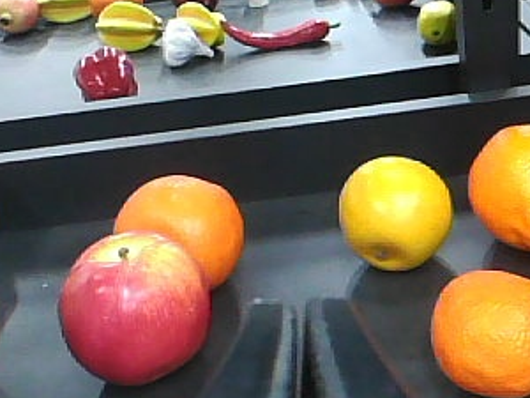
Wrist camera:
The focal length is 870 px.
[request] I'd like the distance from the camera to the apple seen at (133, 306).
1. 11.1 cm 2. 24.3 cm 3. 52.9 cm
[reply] 3.
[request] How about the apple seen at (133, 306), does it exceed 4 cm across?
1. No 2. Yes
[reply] 2.
